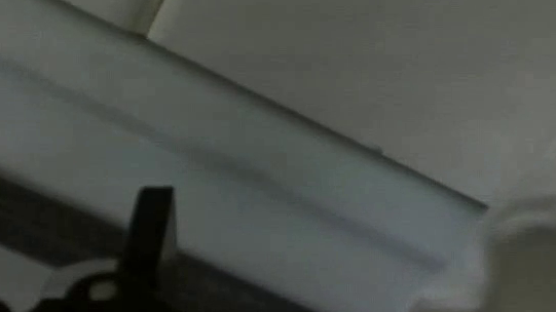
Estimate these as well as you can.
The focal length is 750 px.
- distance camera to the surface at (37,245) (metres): 0.18
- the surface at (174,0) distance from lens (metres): 0.15
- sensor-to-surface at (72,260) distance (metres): 0.18
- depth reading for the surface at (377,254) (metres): 0.18
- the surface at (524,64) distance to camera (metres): 0.16
